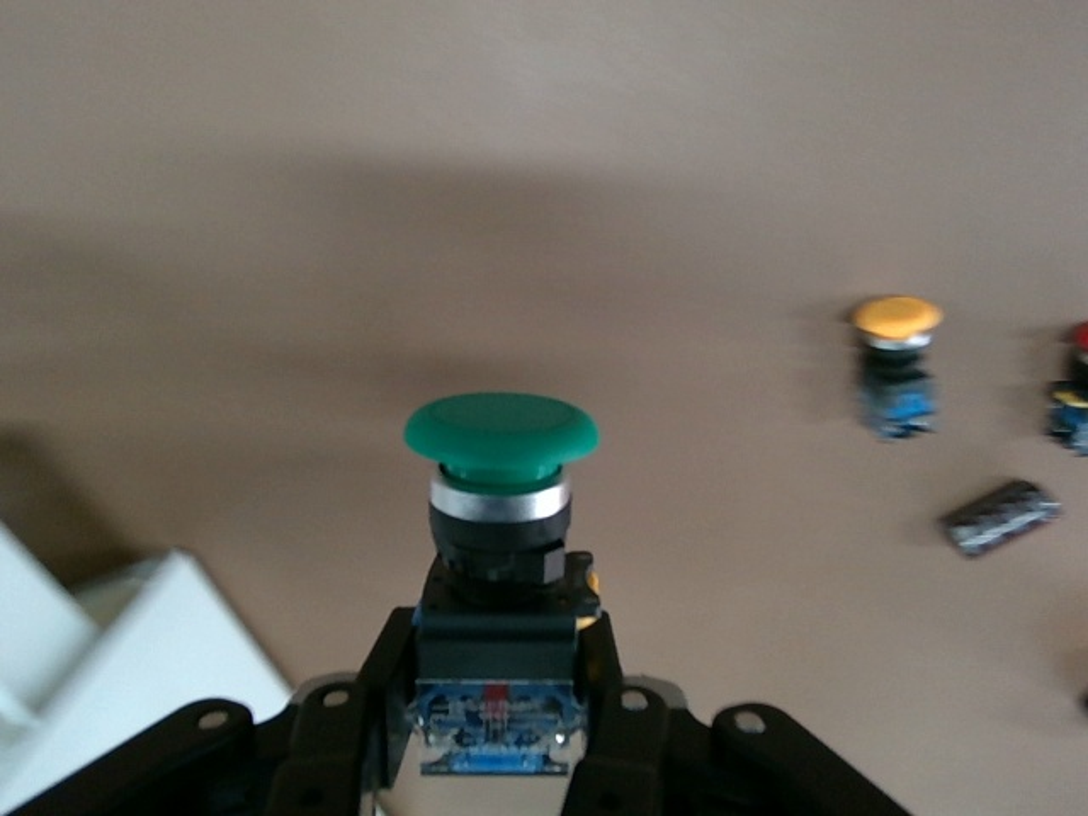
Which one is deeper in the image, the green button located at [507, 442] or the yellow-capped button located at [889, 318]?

yellow-capped button

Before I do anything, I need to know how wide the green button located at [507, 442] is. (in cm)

4.0

